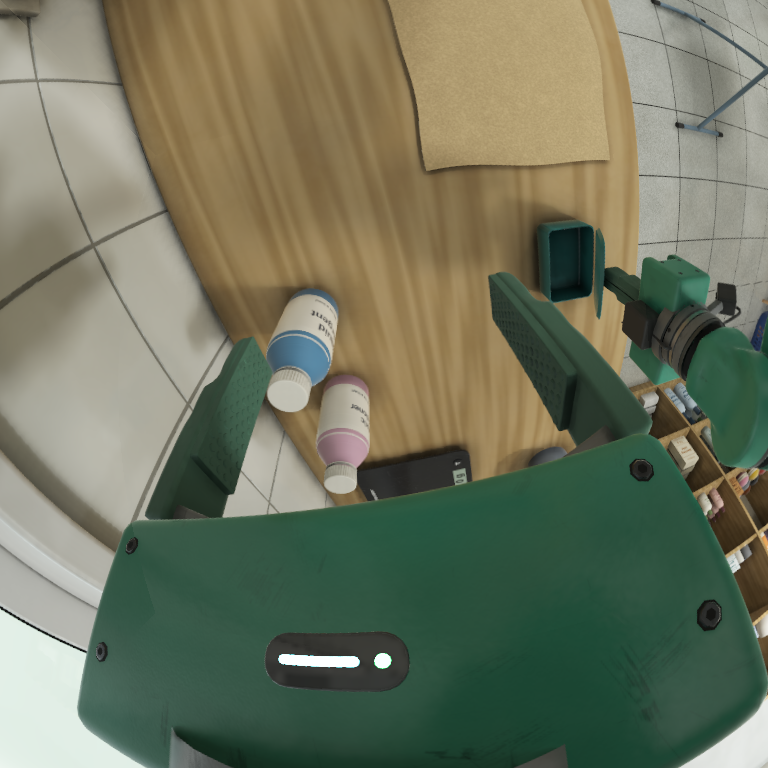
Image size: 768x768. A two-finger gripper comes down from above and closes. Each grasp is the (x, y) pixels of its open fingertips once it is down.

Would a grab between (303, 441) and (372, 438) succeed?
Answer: No

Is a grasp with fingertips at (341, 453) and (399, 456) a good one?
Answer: No

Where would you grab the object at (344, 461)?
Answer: [[314, 463], [367, 459]]

